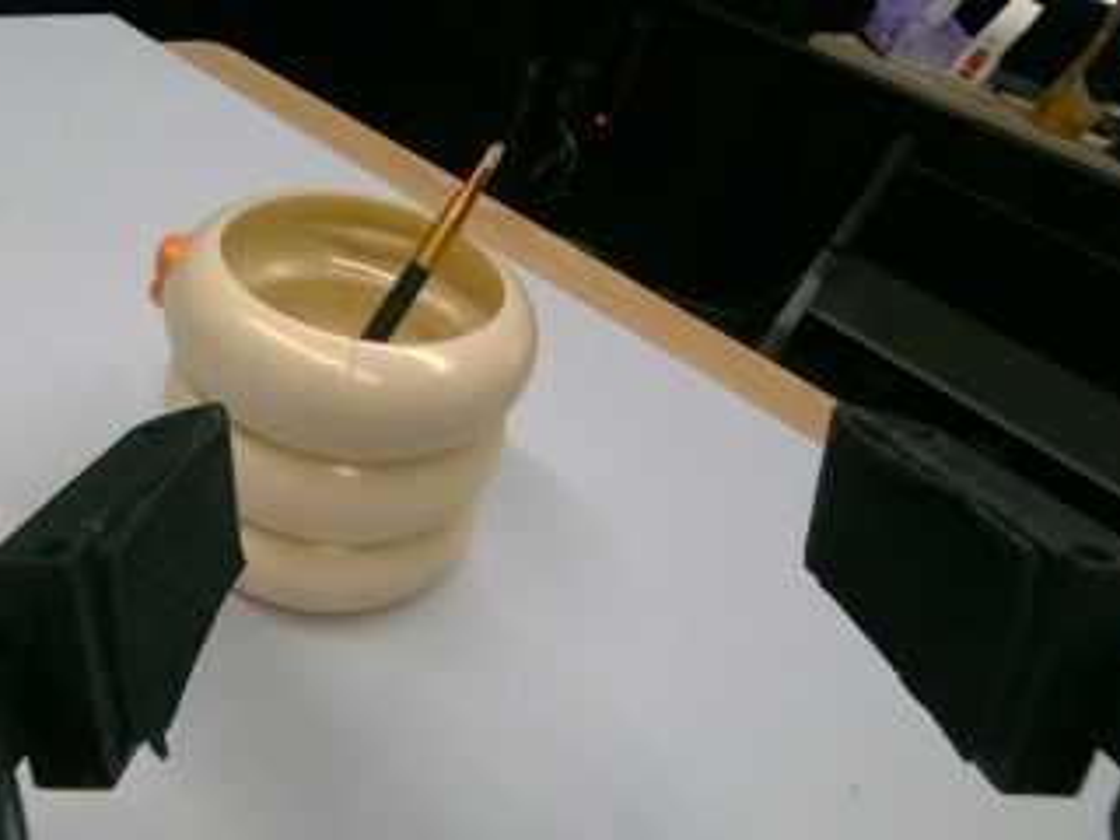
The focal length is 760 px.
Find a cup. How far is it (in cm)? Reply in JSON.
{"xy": [369, 418], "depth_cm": 18.2}
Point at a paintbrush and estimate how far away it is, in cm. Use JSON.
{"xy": [400, 299], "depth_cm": 22.9}
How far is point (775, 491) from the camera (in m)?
0.336
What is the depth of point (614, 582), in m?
0.274
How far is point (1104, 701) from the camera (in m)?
0.066
